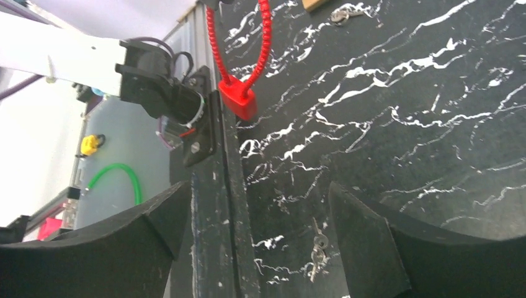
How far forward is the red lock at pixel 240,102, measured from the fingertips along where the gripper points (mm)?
96 mm

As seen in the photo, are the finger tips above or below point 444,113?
Below

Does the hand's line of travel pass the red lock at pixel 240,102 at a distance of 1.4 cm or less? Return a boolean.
False

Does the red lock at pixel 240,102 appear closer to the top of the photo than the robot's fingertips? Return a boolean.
True

